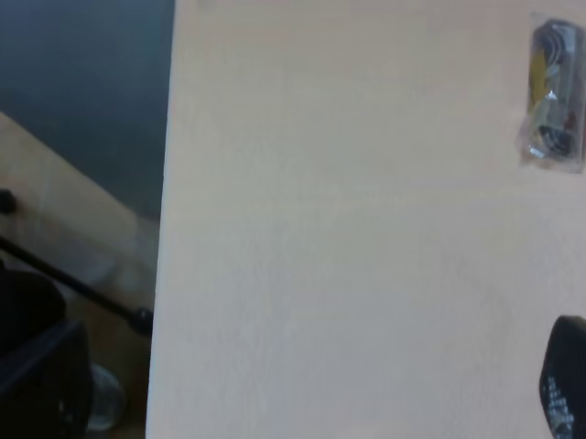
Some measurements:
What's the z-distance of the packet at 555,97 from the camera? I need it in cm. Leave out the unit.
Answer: 39.5
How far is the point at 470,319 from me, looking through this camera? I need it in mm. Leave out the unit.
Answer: 393
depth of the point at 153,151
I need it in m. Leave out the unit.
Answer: 1.039
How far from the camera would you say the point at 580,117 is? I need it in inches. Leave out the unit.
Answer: 15.7
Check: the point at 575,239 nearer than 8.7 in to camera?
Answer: no
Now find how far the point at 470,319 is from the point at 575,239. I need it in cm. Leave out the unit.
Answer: 9.4
